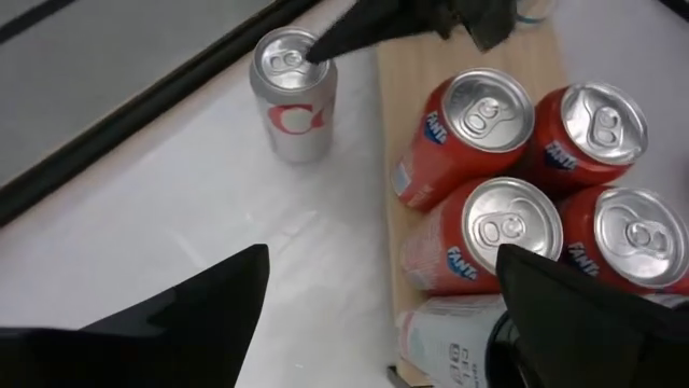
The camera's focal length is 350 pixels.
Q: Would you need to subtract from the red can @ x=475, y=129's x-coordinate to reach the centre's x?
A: yes
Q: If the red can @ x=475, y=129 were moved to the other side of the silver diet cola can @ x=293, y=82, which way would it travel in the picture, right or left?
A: left
